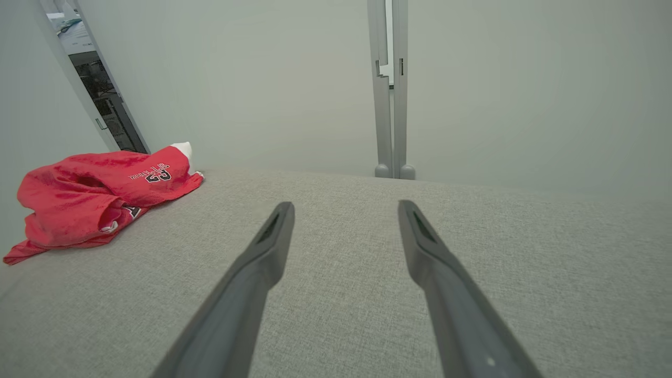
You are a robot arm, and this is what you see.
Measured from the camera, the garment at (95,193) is 14.0 inches away.
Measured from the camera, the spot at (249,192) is 15.9 inches away.
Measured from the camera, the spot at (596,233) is 9.5 inches away.
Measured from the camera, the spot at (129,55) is 33.2 inches away.
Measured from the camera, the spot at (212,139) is 35.4 inches away.
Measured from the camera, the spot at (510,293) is 7.8 inches away.
